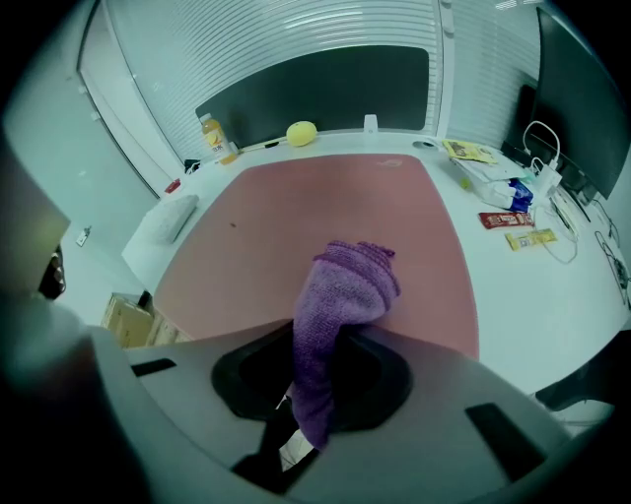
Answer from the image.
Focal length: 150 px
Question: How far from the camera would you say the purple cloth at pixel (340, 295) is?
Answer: Around 8.6 cm.

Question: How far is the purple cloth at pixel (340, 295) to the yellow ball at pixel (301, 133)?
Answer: approx 43.7 cm

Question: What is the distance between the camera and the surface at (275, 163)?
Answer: The surface at (275, 163) sits about 34.3 cm away.

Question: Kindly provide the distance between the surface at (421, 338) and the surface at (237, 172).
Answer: The distance is about 52.1 cm.

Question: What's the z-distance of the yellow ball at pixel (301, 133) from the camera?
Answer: It's roughly 34.7 cm from the lens.

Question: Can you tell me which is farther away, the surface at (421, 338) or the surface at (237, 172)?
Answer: I'd go with the surface at (237, 172).

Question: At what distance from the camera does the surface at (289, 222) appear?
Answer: Close to 20.2 cm.

